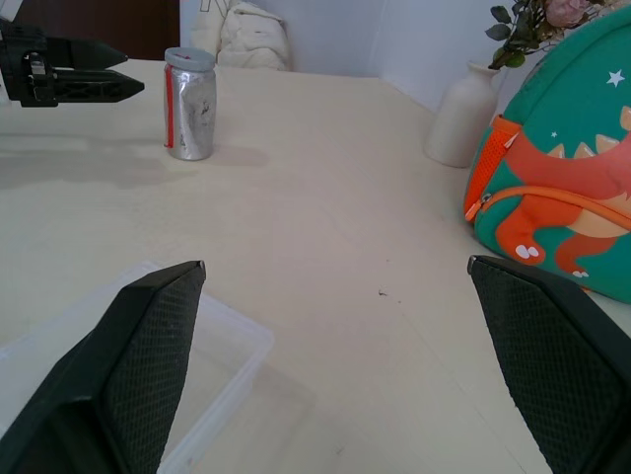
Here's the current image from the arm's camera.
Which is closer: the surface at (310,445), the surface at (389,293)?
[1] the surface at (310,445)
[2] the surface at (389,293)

[1]

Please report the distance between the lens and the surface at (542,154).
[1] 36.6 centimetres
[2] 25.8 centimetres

[1]

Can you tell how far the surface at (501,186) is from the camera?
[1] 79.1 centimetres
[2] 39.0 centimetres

[2]

